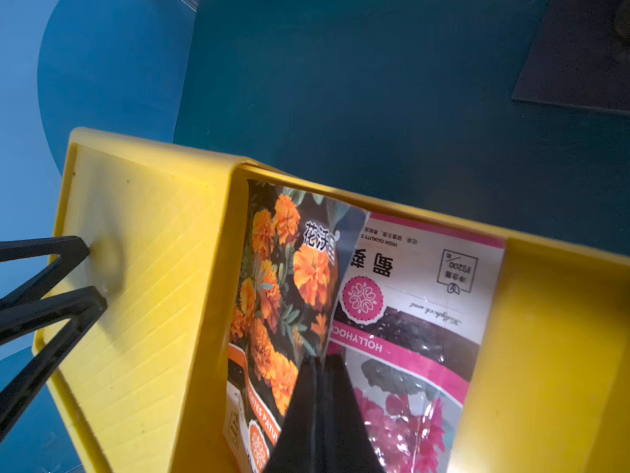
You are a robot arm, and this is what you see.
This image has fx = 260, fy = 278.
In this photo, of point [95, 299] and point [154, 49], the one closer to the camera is point [95, 299].
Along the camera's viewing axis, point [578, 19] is 8.5 in out.
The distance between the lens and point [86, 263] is 7.2 in.
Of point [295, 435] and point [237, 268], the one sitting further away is point [237, 268].
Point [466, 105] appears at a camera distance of 10.2 in.
